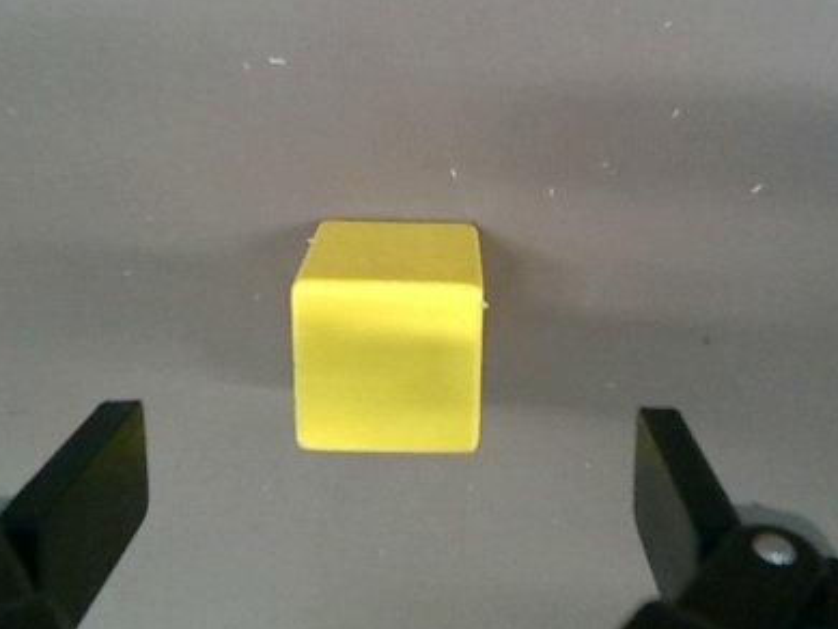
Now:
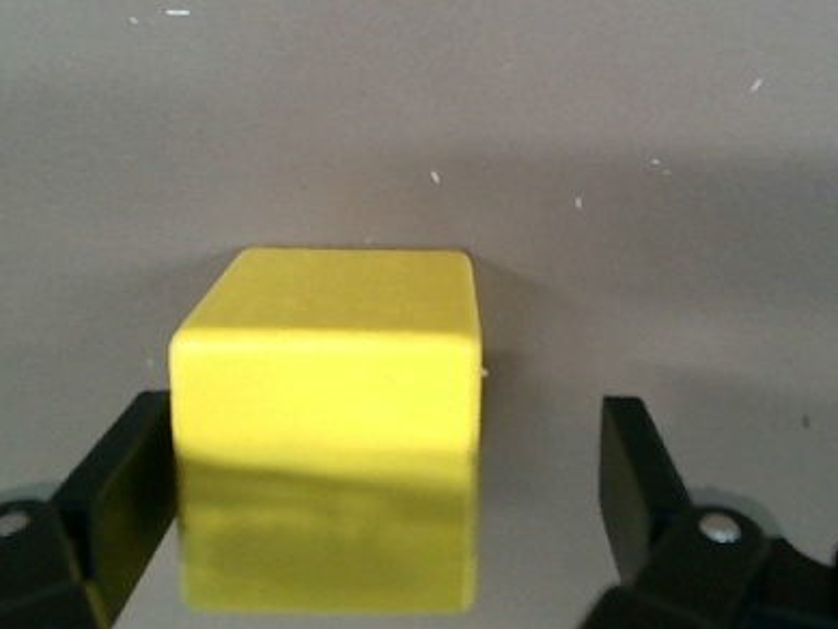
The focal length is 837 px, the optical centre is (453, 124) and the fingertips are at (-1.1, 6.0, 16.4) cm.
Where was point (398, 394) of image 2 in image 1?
[433, 320]
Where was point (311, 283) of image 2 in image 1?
[373, 247]
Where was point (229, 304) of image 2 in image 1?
[324, 262]
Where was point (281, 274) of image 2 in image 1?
[352, 241]
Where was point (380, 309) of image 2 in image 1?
[420, 266]
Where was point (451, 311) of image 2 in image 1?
[465, 268]
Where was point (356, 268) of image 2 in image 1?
[401, 236]
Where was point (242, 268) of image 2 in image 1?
[325, 235]
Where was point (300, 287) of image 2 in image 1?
[367, 250]
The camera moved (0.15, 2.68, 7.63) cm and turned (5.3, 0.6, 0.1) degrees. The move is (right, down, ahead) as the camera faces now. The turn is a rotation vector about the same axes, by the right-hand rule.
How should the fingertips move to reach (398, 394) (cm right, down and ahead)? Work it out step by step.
Match in image 1: (433, 320)
Lens distortion: small, but the parallax is too slight for a reliable depth
Depth by eye ≈ 13.1 cm
Right of the camera = (x − centre x) × depth / focal length = (398 − 453) × 13.1 / 837 = -0.9 cm
Down from the camera = (y − centre y) × depth / focal length = (394 − 124) × 13.1 / 837 = 4.2 cm
Offset = (right, down, depth) − fingertips = (-0.9, 4.2, 13.1) − (-1.1, 6.0, 16.4) = (0.2, -1.8, -3.3) cm
Between the fingers? no
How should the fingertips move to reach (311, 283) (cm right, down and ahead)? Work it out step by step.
Match in image 1: (373, 247)
Lens distortion: small
With the camera's turn undone = (373, 247) rotated by (-5.3, -0.6, -0.1) degrees = (363, 328)
Shift in x = 363 − 311 = 52 px
Pixels from centre = 363 − 453 = -90 px
Depth = (focal length × move right − pixels from centre × move ahead) / shift = (837 × 0.15 − (-90) × 7.63) / 52 = (125.55 − (-686.7)) / 52 = 812.25 / 52 = 15.6 cm
Right of the camera = (x − centre x) × depth / focal length = (311 − 453) × 15.6 / 837 = -2.6 cm
Down from the camera = (y − centre y) × depth / focal length = (283 − 124) × 15.6 / 837 = 3.0 cm
Offset = (right, down, depth) − fingertips = (-2.6, 3.0, 15.6) − (-1.1, 6.0, 16.4) = (-1.5, -3.0, -0.8) cm
Between the fingers? no
